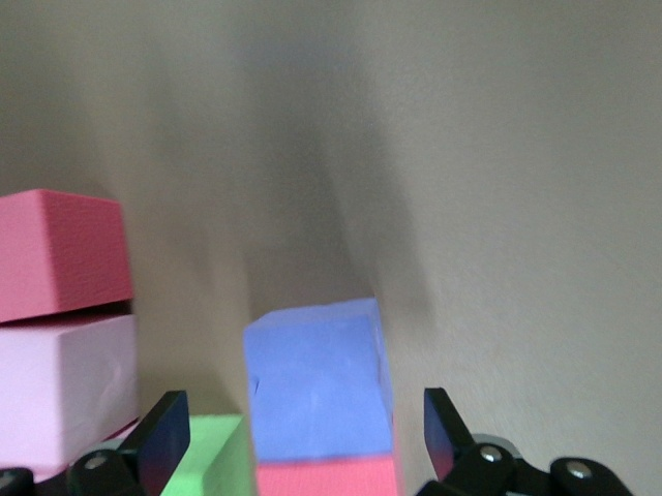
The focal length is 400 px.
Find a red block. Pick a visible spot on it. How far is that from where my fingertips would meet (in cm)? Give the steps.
Where the fingertips would meet: pixel (307, 395), depth ≈ 16.4 cm
Red block: pixel (63, 242), depth ≈ 19.4 cm
Ahead = object depth - fingertip depth = 19.4 - 16.4 = 3.0 cm
Right of the fingertips ≈ -12.1 cm
Down from the fingertips ≈ -6.3 cm
Straight-line distance = √(ahead² + right² + down²) = √(3.0² + (-12.1)² + (-6.3)²) = 14.0 cm
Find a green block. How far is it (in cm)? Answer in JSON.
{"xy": [214, 467], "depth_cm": 18.9}
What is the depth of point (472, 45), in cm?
21.7
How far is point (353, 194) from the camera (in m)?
0.225
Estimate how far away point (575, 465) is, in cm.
9.5
